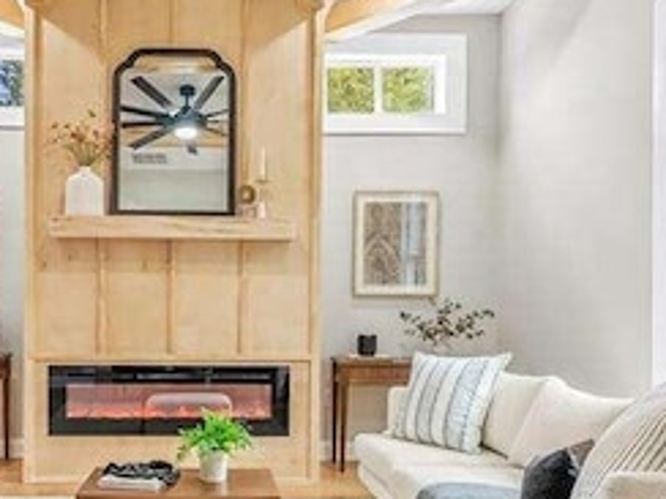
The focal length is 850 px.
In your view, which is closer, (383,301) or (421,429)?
(421,429)

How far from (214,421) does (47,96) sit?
2.78 m

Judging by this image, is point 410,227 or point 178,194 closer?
point 178,194

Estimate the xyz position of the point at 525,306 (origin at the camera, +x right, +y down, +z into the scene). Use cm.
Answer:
(125, 40, 596)

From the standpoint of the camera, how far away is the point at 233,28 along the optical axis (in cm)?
541

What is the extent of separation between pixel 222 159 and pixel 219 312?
953mm

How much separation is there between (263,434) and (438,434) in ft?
4.44

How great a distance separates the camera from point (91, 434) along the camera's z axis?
497 centimetres

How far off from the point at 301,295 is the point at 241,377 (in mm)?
630

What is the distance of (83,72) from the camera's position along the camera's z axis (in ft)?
17.1

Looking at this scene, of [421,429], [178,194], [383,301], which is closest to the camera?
[421,429]

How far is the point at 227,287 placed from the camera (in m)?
5.23

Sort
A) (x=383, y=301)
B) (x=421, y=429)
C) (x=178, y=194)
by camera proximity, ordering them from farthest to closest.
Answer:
(x=383, y=301), (x=178, y=194), (x=421, y=429)

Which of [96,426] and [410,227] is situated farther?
[410,227]

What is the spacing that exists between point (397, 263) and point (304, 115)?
1.46 m

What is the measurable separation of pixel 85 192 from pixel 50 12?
1178 millimetres

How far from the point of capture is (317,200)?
5.38 meters

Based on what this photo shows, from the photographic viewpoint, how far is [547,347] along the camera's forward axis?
5592mm

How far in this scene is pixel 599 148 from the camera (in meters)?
4.98

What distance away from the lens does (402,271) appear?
6365 mm

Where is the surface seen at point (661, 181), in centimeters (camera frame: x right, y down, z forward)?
(149, -30, 431)

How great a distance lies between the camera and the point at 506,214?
635 cm

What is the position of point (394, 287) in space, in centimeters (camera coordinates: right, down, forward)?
(41, 29, 634)
